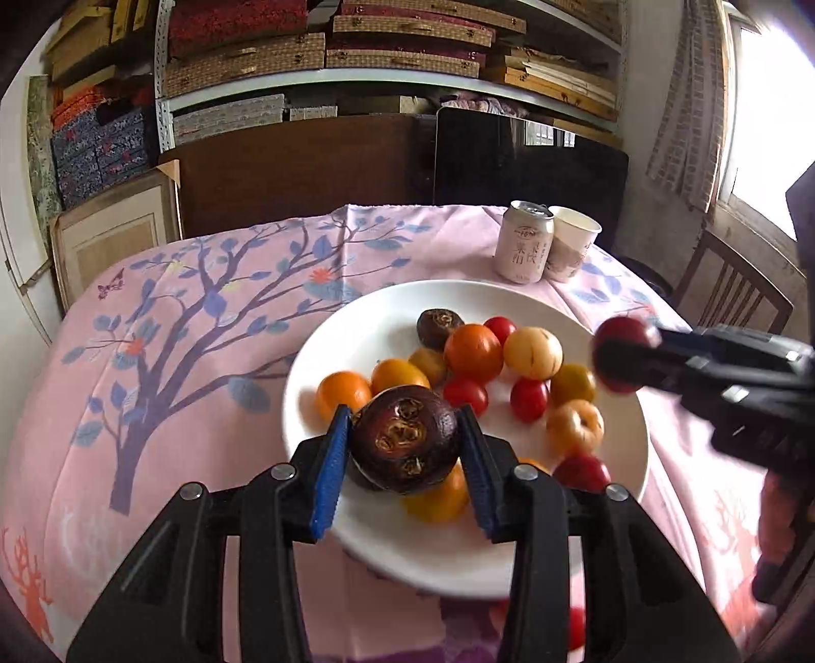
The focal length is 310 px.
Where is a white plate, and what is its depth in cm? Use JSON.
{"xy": [451, 560], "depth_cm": 13.0}
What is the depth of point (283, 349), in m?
0.257
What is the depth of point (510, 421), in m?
0.207
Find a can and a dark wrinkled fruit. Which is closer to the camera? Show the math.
Can: at (527, 226), depth ~ 31.0 cm
Dark wrinkled fruit: at (403, 445), depth ~ 10.0 cm
Comparison: 10.0 < 31.0
Closer to the camera: dark wrinkled fruit
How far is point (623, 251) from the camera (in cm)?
126.0
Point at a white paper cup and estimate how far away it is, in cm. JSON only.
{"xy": [575, 231], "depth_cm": 31.1}
